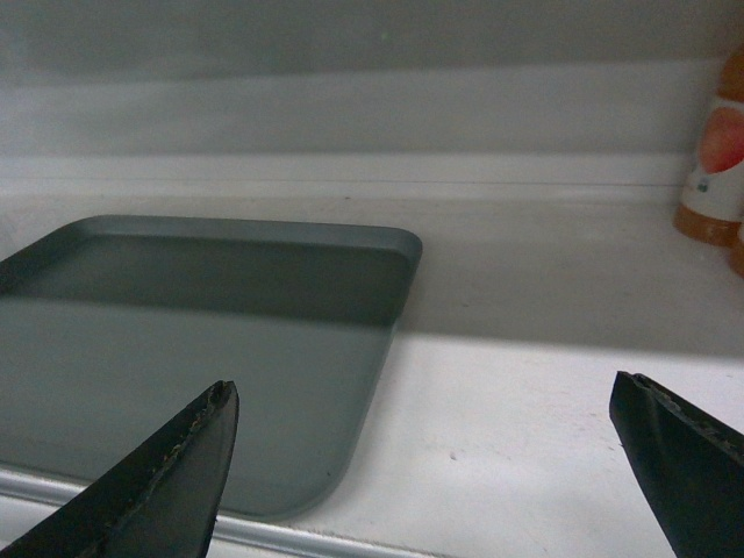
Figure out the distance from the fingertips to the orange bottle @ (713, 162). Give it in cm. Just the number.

36.0

